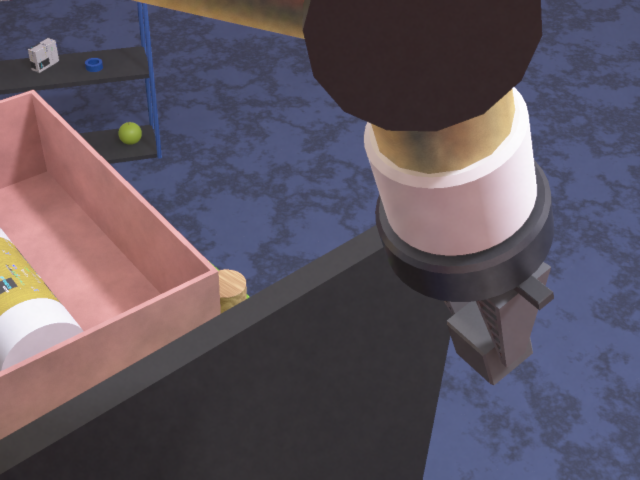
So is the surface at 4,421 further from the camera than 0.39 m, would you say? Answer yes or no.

Yes

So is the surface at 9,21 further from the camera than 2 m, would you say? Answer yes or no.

Yes

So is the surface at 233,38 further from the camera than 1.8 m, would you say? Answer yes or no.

Yes

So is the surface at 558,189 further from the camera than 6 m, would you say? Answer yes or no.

No

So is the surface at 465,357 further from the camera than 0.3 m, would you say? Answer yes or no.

Yes

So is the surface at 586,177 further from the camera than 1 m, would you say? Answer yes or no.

Yes

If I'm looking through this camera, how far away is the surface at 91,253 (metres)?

Approx. 1.04 m

